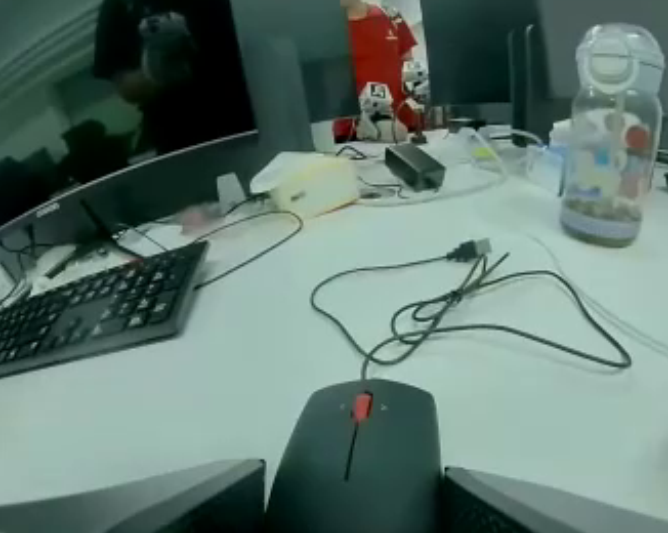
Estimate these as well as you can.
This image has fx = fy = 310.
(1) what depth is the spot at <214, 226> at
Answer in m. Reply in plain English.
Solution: From where the picture was taken, the spot at <214, 226> is about 0.426m away.
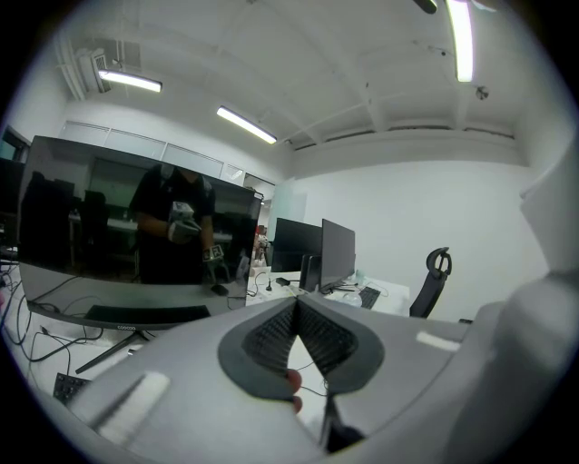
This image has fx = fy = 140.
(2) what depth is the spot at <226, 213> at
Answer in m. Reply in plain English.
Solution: From where the picture was taken, the spot at <226, 213> is about 0.300m away.
